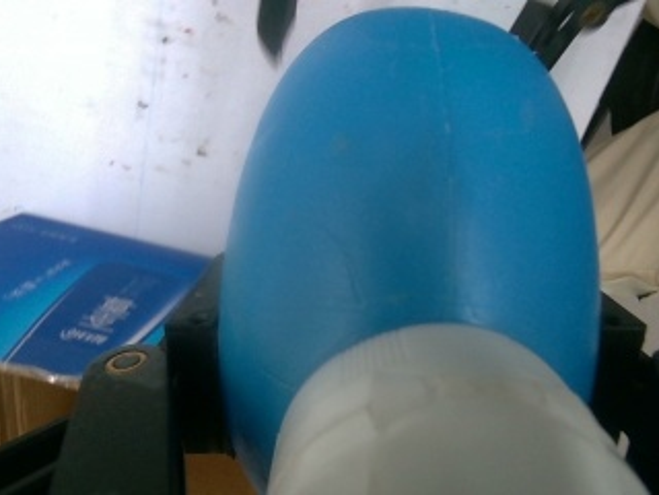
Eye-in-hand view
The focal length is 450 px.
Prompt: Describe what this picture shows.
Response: A close view of a rounded blue plastic container with a whitish cap, held between black gripper parts, with a blue printed box to the left and a pale, marked surface behind.

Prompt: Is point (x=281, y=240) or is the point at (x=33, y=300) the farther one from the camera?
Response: The point at (x=33, y=300)

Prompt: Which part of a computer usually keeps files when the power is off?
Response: The storage drive.

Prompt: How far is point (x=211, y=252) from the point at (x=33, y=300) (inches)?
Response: Approximately 5.1 inches

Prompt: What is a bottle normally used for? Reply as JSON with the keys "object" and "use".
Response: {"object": "bottle", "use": "holding and pouring liquids"}

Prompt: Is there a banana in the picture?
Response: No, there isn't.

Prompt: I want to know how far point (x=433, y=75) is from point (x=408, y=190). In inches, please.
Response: Approximately 0.8 inches

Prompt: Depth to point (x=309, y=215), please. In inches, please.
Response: Approximately 2.7 inches

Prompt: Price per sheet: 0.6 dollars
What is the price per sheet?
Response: The price per sheet is 0.6 dollars.

